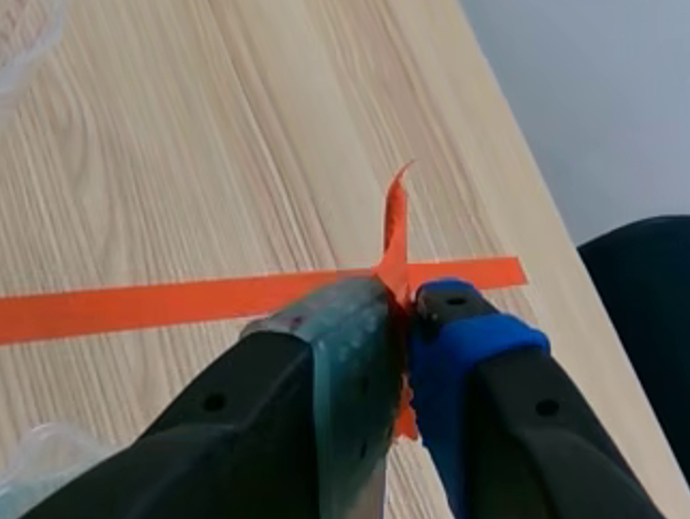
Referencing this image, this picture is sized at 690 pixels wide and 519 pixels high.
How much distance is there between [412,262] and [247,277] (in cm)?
10.2

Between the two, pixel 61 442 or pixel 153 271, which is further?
pixel 153 271

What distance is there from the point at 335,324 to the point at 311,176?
1.175ft

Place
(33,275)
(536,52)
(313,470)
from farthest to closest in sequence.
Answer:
1. (536,52)
2. (33,275)
3. (313,470)

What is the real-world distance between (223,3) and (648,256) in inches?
12.47

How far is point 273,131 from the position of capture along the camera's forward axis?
46.6 centimetres

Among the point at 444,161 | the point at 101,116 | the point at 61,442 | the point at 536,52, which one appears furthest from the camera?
the point at 536,52

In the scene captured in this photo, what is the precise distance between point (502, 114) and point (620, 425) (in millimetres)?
234

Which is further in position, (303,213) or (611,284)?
(611,284)

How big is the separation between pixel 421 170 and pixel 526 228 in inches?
3.23

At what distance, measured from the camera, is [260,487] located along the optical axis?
9.1cm

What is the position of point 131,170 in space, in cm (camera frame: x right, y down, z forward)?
(-9.6, -4.0, 40.8)

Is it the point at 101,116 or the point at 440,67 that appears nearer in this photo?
the point at 101,116

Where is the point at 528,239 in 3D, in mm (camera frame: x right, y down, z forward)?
(118, -13, 534)

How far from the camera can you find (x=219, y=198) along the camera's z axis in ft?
1.40

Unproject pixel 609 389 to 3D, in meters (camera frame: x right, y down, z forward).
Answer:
(0.163, 0.080, 0.501)

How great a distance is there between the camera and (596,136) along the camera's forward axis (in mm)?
1090

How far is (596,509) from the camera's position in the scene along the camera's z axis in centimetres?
7.1

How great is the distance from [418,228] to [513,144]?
134 millimetres

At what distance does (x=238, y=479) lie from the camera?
86mm

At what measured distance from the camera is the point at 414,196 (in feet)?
1.64

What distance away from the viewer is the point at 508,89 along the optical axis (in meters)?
1.07

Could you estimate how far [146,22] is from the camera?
46.1 cm
